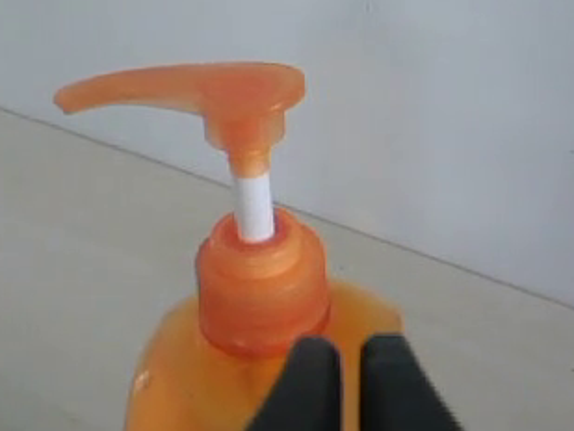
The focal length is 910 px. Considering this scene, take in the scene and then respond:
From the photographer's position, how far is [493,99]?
1.736ft

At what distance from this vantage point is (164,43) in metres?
0.683

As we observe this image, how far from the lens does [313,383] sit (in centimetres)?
10.3

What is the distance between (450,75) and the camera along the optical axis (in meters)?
0.538

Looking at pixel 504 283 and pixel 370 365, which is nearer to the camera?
pixel 370 365

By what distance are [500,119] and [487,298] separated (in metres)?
0.128

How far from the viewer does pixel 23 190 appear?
758 mm

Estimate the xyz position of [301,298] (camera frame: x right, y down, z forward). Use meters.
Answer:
(0.004, 0.021, 0.239)

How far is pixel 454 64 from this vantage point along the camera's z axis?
1.748 ft

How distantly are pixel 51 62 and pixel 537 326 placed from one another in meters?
0.460

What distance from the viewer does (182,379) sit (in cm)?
25.0

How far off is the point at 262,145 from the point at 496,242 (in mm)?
393

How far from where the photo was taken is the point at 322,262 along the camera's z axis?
24.9cm

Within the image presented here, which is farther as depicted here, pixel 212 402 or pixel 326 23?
pixel 326 23

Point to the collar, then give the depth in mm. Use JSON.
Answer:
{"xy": [259, 290], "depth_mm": 234}

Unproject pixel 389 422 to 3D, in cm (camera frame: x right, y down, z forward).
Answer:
(1.0, 2.1, 9.4)

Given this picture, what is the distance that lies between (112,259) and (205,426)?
17.10 inches

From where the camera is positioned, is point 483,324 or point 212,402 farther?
point 483,324
